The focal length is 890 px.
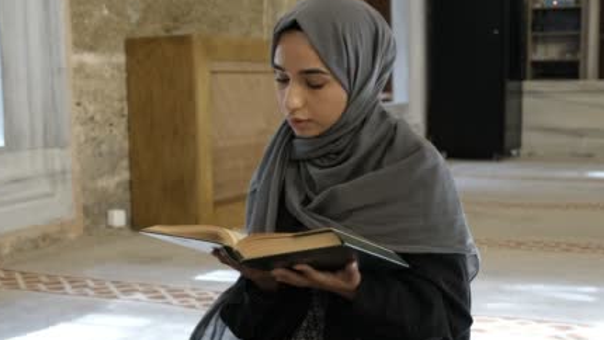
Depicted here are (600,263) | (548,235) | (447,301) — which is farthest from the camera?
(548,235)

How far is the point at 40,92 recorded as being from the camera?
3914 millimetres

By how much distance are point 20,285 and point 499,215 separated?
270 centimetres

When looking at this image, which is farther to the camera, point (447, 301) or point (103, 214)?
point (103, 214)

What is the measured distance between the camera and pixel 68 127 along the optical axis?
4.03m

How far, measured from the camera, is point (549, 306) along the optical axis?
9.33 ft

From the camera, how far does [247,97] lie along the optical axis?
454cm

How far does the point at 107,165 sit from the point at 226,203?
61 cm

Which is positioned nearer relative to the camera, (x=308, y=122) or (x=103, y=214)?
(x=308, y=122)

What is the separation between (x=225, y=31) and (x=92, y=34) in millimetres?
1146

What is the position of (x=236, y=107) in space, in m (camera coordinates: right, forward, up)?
(-0.33, 4.46, 0.31)

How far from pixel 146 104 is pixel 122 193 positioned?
1.52 ft

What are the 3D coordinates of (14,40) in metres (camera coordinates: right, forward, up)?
(-1.23, 3.81, 0.56)

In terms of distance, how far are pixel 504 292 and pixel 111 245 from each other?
1.80 meters

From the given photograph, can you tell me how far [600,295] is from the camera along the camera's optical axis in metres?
3.00

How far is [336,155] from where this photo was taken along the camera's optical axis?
149 cm

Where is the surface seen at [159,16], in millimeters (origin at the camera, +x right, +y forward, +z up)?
(-733, 4589, 790)

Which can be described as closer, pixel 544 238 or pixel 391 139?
pixel 391 139

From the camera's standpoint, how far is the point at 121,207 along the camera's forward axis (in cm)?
439

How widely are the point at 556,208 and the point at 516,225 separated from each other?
0.63 metres

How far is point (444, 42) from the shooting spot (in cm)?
804

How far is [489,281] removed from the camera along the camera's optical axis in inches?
128

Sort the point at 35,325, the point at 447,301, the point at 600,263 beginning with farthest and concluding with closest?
1. the point at 600,263
2. the point at 35,325
3. the point at 447,301
